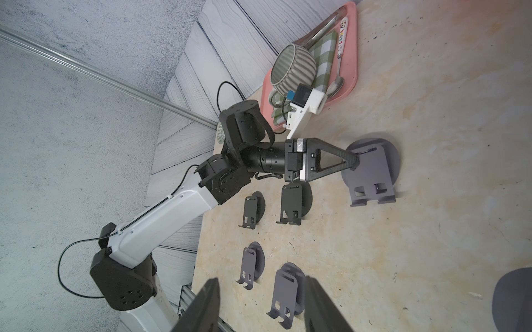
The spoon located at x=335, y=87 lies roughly 0.39 meters from the fingertips.
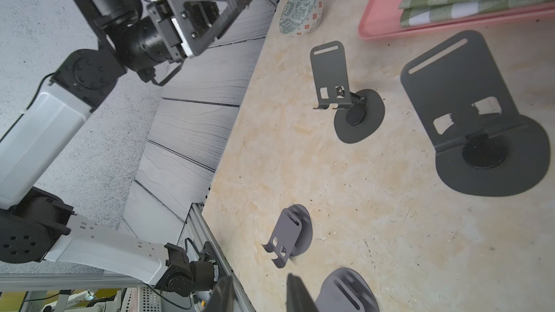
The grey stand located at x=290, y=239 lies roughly 0.30 meters from the fingertips.
